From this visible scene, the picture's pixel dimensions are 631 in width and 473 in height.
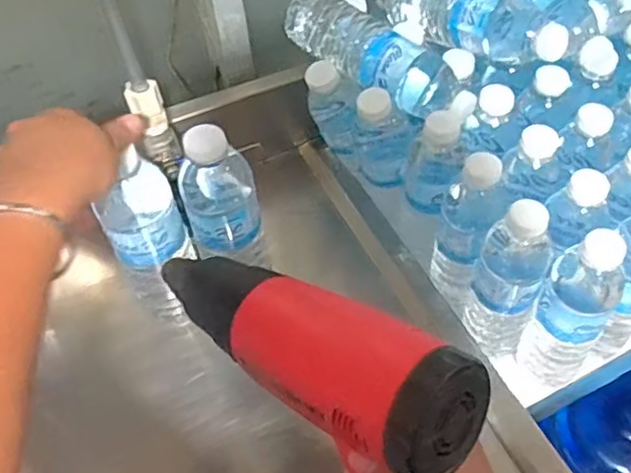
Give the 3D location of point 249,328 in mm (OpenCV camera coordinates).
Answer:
(-39, 56, 385)

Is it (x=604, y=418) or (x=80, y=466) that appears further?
(x=604, y=418)

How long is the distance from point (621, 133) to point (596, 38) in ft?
0.300

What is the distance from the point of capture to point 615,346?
0.609 metres

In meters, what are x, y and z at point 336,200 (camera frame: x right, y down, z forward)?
(0.026, -0.041, 0.720)

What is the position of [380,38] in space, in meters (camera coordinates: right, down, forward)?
(0.062, -0.186, 0.586)

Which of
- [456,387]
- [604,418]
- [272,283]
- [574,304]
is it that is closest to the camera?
[456,387]

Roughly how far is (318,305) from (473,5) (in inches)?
14.02

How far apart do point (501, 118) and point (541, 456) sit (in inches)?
12.09

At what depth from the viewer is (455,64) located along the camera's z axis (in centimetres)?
60.2

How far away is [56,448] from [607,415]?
82.2cm

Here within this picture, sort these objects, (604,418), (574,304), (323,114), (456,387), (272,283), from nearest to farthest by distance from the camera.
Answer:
(456,387) → (272,283) → (574,304) → (323,114) → (604,418)

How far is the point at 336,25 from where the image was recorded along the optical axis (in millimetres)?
612

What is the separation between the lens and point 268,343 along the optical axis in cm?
37.2

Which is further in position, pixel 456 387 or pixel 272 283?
pixel 272 283

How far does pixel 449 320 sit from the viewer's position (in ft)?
2.034

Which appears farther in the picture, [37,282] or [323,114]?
[323,114]

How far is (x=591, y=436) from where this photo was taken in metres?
1.011

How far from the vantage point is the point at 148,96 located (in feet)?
1.769

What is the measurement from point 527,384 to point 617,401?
494 millimetres

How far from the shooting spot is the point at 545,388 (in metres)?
0.590

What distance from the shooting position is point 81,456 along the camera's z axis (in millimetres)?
685

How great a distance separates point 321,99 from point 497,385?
0.321m
